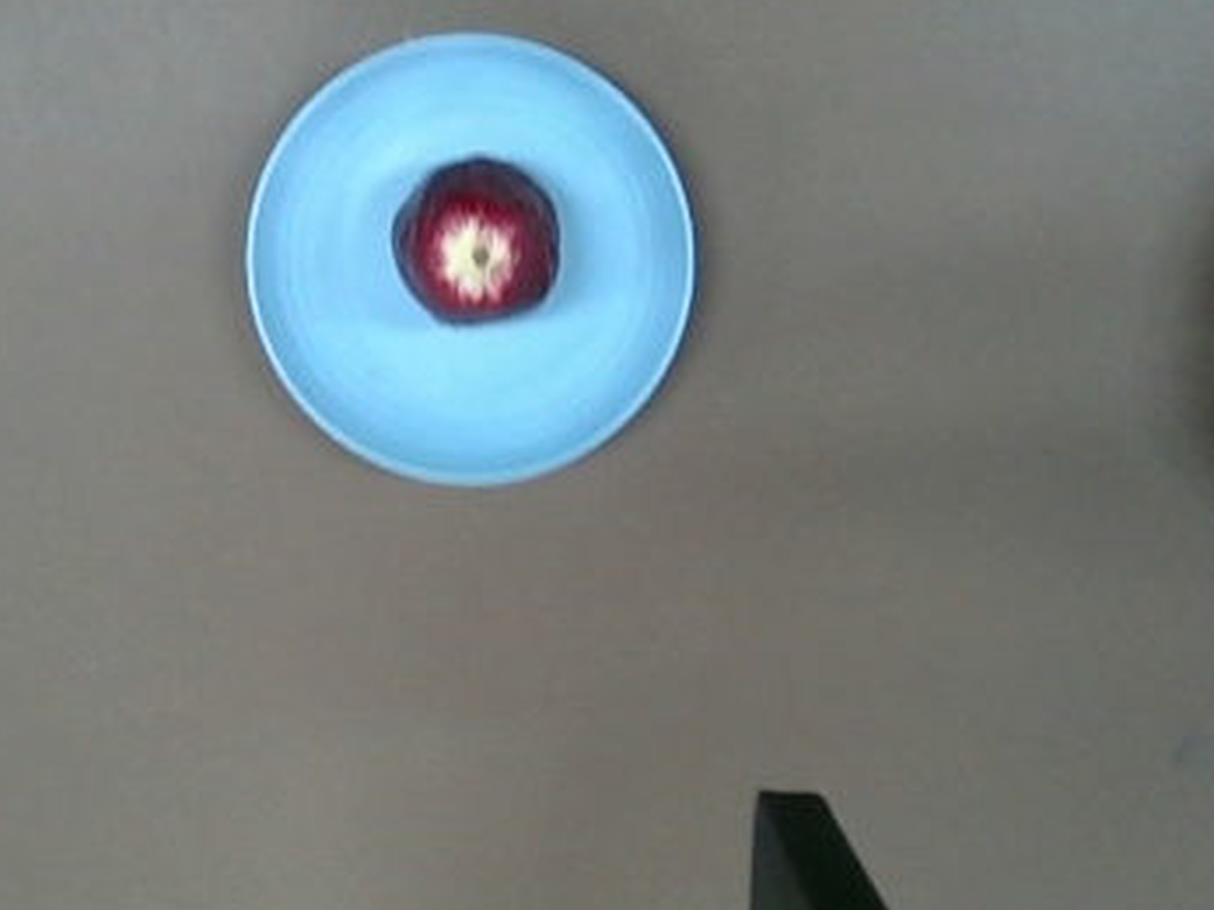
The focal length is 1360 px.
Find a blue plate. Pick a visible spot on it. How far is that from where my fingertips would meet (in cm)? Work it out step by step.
Where the fingertips would meet: pixel (352, 871), depth ≈ 16.4 cm
Blue plate: pixel (358, 344), depth ≈ 63.2 cm
Forward = object depth - fingertip depth = 63.2 - 16.4 = 46.8 cm
Right of the fingertips ≈ -2.6 cm
Down from the fingertips ≈ -6.8 cm
Distance = √(forward² + right² + down²) = √(46.8² + (-2.6)² + (-6.8)²) = 47.4 cm
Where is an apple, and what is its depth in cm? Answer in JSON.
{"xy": [477, 246], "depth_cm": 53.8}
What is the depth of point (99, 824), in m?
0.69
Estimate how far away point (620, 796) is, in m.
0.67
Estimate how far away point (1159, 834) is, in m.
0.66
